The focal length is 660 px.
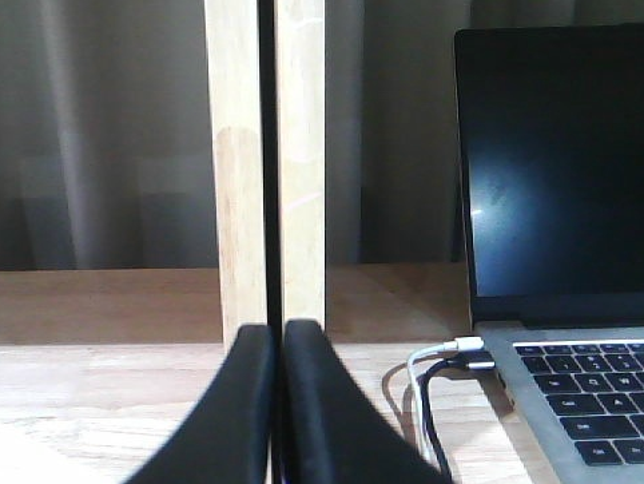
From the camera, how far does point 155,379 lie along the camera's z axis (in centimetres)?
43.5

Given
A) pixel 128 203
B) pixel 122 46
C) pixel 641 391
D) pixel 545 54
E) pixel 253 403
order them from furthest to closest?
pixel 128 203 → pixel 122 46 → pixel 545 54 → pixel 641 391 → pixel 253 403

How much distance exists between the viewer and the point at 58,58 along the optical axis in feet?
1.888

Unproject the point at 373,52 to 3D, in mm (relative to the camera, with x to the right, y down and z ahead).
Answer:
(47, -172, 596)

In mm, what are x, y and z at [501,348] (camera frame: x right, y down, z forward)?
(116, 69, 446)

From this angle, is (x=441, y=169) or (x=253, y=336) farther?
(x=441, y=169)

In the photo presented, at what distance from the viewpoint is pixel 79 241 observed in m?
0.640

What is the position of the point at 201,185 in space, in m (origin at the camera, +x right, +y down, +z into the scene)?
(-0.118, -0.055, 0.636)

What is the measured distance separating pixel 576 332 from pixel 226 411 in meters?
0.423

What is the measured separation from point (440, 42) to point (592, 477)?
38.6 cm

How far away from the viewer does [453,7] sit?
586 mm

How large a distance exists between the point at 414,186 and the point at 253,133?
1.566 ft

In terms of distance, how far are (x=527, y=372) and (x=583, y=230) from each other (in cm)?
12.3

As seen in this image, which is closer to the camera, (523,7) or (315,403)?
(315,403)

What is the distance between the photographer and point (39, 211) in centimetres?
63.9

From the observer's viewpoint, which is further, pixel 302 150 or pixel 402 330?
pixel 402 330

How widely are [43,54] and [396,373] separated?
42.6 centimetres

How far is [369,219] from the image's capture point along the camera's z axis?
643 mm

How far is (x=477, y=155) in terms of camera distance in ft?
1.584

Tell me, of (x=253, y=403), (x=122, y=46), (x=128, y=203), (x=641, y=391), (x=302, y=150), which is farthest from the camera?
(x=128, y=203)

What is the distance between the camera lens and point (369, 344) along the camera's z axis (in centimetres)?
47.4

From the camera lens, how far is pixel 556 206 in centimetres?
48.4

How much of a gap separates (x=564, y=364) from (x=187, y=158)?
14.77 inches
